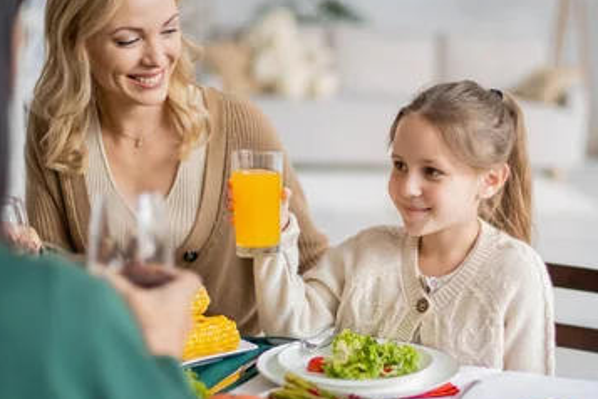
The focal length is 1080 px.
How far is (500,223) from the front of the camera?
7.55 feet

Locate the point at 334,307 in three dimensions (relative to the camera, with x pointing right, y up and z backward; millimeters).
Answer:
(71, -219, -2188)

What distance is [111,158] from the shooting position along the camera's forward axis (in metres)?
2.39

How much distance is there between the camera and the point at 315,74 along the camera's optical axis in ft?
28.0

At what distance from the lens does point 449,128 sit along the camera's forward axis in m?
2.09

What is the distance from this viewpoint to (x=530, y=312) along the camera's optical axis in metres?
2.03

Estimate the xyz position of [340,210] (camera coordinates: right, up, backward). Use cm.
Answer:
(26, -7, -666)

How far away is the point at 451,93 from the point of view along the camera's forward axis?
2.13 m

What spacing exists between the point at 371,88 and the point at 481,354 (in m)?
6.97

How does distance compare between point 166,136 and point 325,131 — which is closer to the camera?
point 166,136

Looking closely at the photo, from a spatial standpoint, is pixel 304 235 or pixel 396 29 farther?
pixel 396 29

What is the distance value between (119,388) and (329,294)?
4.57 feet

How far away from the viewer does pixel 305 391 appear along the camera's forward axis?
1496 mm

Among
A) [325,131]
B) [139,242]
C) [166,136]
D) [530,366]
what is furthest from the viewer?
[325,131]

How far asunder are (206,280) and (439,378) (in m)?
0.84

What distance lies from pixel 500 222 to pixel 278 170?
62 centimetres

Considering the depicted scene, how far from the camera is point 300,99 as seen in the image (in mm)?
8335

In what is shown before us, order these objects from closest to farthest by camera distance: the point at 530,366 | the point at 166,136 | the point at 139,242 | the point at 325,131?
the point at 139,242
the point at 530,366
the point at 166,136
the point at 325,131

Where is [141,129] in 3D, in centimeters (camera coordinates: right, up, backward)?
(-35, 15, -242)

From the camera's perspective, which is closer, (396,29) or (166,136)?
(166,136)

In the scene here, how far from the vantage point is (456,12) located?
9685 millimetres

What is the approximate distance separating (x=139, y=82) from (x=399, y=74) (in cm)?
674

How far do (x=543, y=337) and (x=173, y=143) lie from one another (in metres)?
0.92
